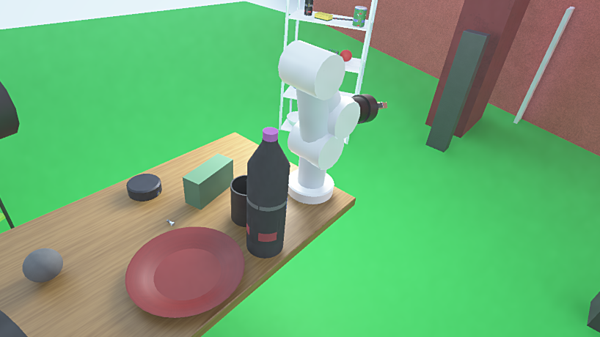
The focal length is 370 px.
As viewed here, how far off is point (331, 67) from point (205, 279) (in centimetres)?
52.6

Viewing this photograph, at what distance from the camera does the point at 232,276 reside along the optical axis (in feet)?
2.545

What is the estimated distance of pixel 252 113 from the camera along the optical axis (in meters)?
2.917

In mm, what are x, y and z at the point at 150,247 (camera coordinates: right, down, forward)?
(-332, 177, 815)

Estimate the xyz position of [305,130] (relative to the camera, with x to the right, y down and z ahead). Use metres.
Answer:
(0.013, -0.094, 0.908)

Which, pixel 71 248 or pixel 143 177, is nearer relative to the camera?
pixel 71 248

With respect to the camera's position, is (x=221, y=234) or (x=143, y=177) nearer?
(x=221, y=234)

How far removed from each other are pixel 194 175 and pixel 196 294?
31.2 centimetres

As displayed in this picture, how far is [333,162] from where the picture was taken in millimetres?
979

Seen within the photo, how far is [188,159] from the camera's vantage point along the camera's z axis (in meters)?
1.142

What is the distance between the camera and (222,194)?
1.017m

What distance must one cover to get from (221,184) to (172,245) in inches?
8.92

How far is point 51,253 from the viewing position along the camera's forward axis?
28.71 inches

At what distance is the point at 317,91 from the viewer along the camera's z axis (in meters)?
0.784

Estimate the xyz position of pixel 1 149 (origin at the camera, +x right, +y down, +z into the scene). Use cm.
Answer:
(-180.5, -11.8, 222.8)

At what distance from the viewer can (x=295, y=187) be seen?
39.91 inches

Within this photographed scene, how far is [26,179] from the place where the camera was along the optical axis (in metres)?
2.017

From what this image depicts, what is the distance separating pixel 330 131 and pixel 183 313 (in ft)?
1.704

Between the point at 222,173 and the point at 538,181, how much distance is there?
235.3 cm

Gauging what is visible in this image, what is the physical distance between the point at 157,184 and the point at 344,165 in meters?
1.587
